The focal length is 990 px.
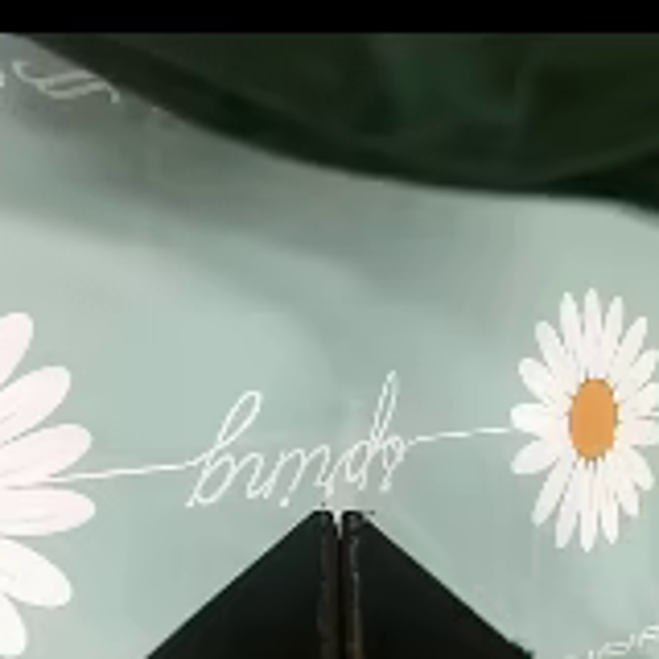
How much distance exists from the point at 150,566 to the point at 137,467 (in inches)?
1.24

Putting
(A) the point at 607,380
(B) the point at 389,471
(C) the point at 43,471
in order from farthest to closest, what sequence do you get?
(A) the point at 607,380 → (B) the point at 389,471 → (C) the point at 43,471

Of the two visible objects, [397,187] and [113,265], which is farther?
[397,187]

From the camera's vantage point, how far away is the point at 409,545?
37.9cm

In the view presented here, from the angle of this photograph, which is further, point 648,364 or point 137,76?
point 648,364

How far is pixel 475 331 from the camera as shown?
15.90 inches

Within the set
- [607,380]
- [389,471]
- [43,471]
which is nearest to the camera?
[43,471]

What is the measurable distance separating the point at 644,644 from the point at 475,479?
0.524 feet

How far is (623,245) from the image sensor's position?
471mm

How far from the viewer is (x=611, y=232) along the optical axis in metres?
0.46

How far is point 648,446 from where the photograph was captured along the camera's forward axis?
0.49 meters

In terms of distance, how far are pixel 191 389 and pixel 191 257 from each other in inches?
1.65

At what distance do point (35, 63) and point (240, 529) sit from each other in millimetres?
157

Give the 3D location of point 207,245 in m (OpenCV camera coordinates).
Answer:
(-0.039, -0.027, 0.322)

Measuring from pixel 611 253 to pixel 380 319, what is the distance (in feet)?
0.49

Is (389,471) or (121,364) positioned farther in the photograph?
(389,471)

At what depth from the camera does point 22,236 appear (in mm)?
283

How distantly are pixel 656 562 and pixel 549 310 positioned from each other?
154mm

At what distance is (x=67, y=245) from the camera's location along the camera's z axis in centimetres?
29.1

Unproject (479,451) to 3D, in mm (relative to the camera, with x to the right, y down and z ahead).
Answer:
(62, 50, 405)

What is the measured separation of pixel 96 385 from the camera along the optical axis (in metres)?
0.30

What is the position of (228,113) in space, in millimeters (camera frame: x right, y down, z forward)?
(-33, -70, 327)

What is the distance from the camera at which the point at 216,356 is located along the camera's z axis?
0.32 m
